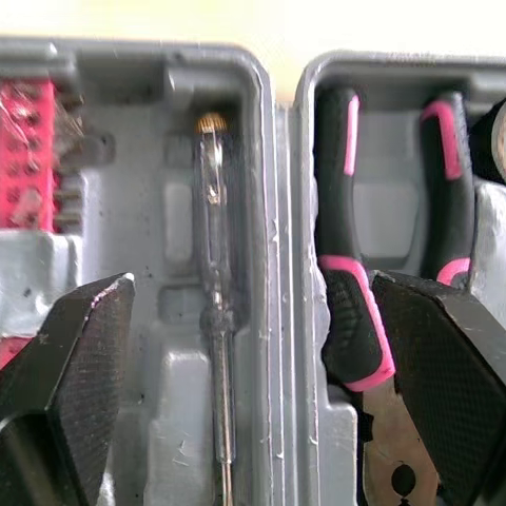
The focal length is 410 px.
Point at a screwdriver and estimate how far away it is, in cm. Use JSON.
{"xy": [211, 127], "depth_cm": 13.3}
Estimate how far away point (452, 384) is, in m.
0.069
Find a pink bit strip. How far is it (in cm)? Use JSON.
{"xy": [441, 110], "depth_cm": 14.0}
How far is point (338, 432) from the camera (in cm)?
13.0
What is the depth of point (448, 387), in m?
0.070
